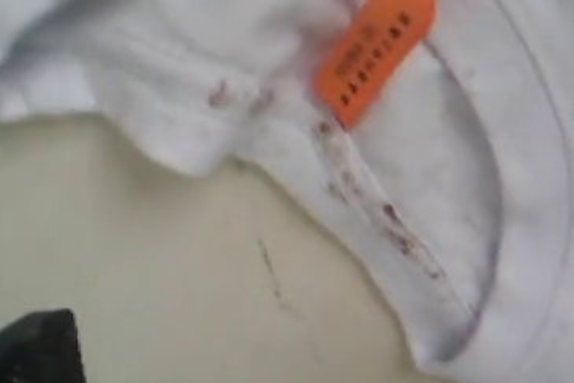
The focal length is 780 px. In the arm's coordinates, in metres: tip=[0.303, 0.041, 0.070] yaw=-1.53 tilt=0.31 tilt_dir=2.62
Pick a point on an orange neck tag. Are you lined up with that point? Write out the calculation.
Orange neck tag: pixel (378, 45)
Where the gripper would land: (441, 77)
Gap right in the image ~ -0.015 m
Gap up in the image ~ 0.009 m
Image right, in the arm's axes = (cos(yaw), sin(yaw)) = (cos(-1.53), sin(-1.53)) = (0.041, -0.999)
Image up, in the arm's axes = (-sin(yaw), cos(yaw)) = (0.999, 0.041)
Move = gap right * image right + gap up * image up = -0.015 * (0.041, -0.999) + 0.009 * (0.999, 0.041) = (0.008, 0.015) m
Target = tip + move = (0.303, 0.041) + (0.008, 0.015) = (0.311, 0.056) m
Distance to move = sqrt(0.008**2 + 0.015**2) = 0.017 m
Lined up (within 0.02 m)? 0.017 < 0.02, so yes
